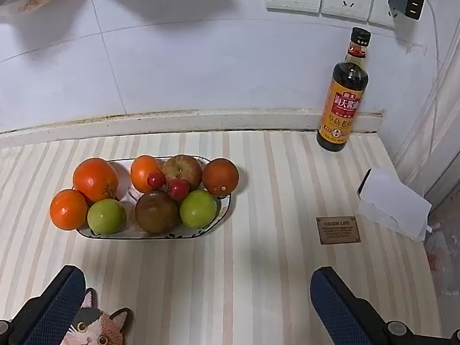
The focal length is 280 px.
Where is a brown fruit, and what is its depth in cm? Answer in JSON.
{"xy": [156, 211], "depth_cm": 38.6}
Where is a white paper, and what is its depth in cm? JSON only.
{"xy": [392, 208], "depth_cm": 40.0}
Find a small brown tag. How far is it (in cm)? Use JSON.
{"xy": [338, 230], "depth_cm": 40.7}
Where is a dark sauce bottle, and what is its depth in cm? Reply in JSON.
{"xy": [345, 95], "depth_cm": 39.5}
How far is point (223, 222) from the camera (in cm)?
43.5
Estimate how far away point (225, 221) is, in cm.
43.6
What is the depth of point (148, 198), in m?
0.396
